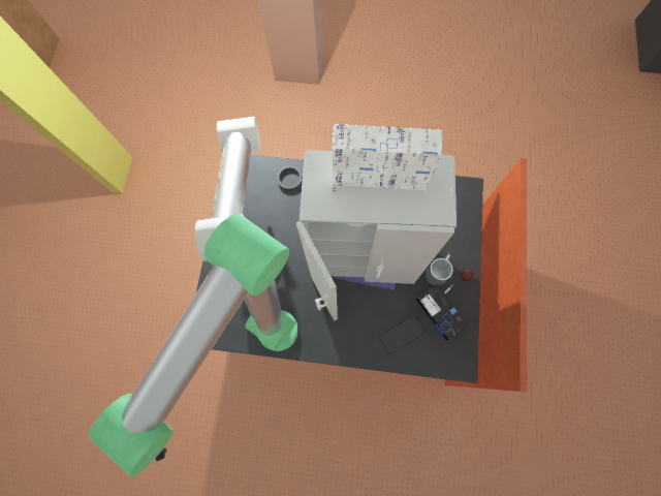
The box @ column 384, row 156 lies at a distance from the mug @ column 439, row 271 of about 77 centimetres.
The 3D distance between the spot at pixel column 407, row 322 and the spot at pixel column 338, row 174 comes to 71 centimetres.
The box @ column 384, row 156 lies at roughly 88 centimetres from the camera.
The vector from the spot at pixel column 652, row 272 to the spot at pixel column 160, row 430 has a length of 256 centimetres.
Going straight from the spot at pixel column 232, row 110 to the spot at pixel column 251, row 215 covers 132 centimetres.
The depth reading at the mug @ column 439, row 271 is 155 centimetres.
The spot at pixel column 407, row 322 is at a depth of 149 centimetres.
